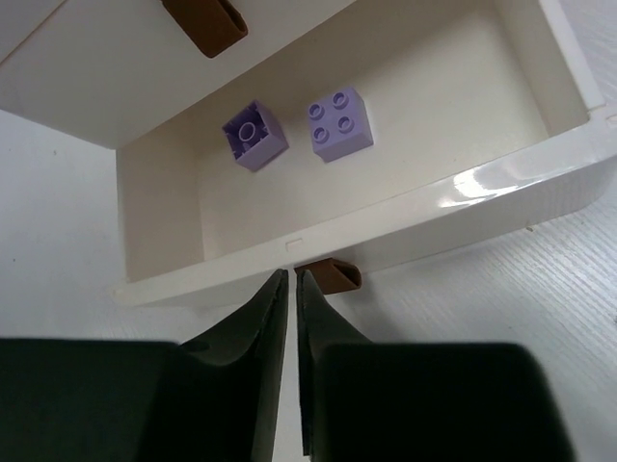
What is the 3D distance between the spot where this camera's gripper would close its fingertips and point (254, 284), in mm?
55

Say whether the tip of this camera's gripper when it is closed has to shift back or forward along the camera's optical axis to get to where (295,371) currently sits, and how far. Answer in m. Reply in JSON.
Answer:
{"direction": "back", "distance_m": 0.108}

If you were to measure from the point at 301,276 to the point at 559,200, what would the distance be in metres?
0.112

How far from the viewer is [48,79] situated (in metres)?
0.178

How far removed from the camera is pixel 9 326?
42.6 centimetres

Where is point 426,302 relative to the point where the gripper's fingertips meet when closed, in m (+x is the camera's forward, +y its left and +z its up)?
(0.057, -0.071, -0.020)

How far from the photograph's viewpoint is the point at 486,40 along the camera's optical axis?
0.675 ft

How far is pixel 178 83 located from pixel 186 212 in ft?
0.345

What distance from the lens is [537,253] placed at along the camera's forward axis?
184mm

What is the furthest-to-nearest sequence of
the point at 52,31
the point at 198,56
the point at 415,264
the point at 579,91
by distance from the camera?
1. the point at 415,264
2. the point at 198,56
3. the point at 52,31
4. the point at 579,91

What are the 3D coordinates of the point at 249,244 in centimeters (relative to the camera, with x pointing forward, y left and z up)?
(27.1, 4.3, -0.6)

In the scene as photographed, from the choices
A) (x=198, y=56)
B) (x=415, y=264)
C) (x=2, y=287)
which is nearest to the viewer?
(x=198, y=56)

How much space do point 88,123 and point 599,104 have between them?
23.9cm

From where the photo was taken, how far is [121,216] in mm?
230

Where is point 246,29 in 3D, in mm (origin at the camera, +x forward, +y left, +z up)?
(160, 27, 89)

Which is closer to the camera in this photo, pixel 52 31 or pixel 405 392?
pixel 405 392

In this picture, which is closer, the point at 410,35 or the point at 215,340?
the point at 215,340

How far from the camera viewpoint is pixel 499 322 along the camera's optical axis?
188mm

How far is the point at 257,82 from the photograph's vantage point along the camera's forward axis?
28.3cm

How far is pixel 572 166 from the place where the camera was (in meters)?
0.119

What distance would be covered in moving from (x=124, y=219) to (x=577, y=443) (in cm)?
26.1

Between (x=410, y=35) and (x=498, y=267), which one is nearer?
(x=498, y=267)

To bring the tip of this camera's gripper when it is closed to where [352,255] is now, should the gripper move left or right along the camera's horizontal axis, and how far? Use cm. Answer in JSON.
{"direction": "right", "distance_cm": 2.6}

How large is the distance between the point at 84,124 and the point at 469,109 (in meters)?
0.218

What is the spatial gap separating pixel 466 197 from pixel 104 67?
6.84 inches

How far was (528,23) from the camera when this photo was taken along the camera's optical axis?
157 millimetres

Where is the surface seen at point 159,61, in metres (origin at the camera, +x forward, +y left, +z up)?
(0.181, 0.072, 0.085)
